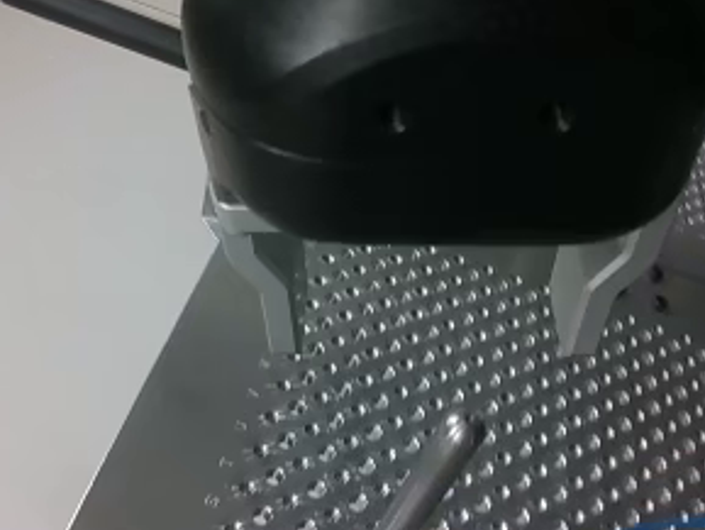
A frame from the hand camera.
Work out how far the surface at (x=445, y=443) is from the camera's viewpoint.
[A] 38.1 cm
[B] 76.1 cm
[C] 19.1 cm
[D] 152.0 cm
[C] 19.1 cm
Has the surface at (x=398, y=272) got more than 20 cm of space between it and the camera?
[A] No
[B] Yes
[B] Yes
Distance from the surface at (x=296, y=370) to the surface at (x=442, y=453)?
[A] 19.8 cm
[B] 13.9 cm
[A] 19.8 cm
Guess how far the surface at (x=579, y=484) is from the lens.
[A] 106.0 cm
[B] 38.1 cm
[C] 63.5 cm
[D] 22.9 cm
[B] 38.1 cm
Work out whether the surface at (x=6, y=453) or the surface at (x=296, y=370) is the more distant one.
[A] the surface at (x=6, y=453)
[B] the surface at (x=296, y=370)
[B] the surface at (x=296, y=370)
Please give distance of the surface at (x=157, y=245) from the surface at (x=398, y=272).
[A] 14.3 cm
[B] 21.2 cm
[A] 14.3 cm
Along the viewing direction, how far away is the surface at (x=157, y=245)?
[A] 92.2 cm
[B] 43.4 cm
[B] 43.4 cm
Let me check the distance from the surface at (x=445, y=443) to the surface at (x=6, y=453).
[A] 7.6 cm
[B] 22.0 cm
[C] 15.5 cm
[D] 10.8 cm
[B] 22.0 cm
